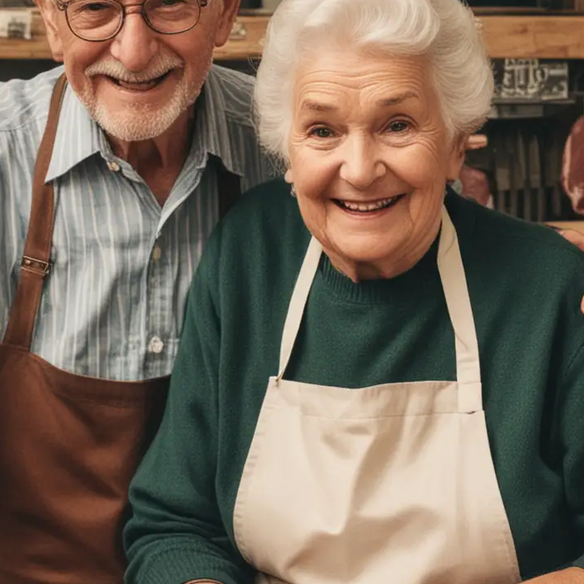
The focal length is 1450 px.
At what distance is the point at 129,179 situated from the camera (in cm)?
268

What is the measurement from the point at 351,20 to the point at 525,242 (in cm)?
51

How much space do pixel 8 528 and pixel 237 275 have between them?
0.70 metres

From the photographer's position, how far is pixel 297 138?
2.26 m

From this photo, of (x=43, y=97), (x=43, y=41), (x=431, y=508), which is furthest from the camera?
(x=43, y=41)

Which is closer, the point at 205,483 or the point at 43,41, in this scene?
the point at 205,483

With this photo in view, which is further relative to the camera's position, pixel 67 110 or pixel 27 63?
pixel 27 63

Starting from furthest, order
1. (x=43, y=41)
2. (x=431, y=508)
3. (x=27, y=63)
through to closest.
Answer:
(x=27, y=63)
(x=43, y=41)
(x=431, y=508)

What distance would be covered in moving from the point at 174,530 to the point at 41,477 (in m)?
0.41

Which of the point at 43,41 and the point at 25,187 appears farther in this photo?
the point at 43,41

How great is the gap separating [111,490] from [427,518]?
0.66 metres

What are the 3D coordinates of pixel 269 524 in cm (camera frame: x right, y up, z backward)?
(-4, -38, -236)

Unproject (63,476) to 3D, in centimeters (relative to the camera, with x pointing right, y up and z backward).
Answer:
(-42, -34, -269)

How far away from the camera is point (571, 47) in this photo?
4.33 m

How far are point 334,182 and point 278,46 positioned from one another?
244 millimetres

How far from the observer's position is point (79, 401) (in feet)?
8.67

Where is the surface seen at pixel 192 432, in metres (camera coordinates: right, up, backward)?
(-0.17, -0.24, -2.43)

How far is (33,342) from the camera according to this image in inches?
105

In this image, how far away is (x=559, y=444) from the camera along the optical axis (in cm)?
234

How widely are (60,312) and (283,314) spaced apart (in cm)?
46

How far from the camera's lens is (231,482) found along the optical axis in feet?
7.90

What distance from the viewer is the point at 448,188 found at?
2.68 metres

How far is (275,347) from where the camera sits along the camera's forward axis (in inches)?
96.2
